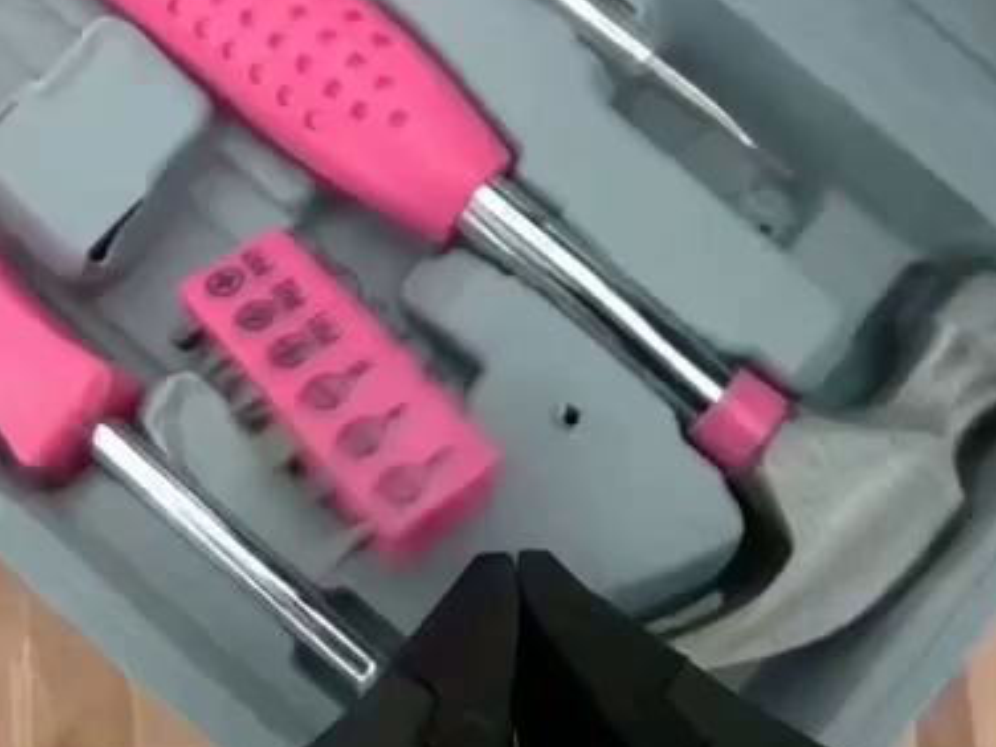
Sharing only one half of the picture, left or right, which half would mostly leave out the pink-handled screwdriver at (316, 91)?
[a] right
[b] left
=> a
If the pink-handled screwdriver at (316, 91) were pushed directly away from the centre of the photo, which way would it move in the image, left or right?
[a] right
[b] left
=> b
